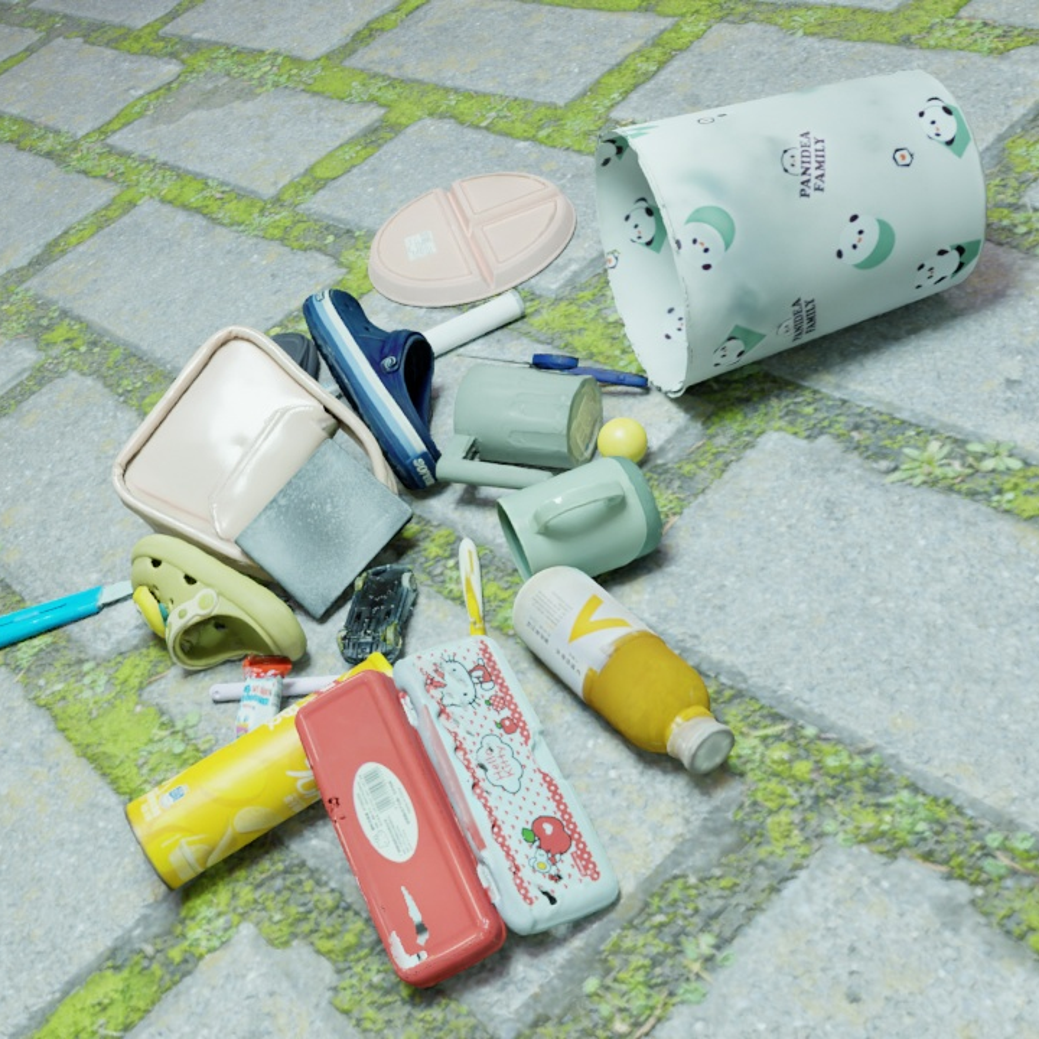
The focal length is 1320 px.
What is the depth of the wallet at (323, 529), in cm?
108.9
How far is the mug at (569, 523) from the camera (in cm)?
99.3
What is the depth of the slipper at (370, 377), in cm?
119.8
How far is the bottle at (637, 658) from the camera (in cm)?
90.4
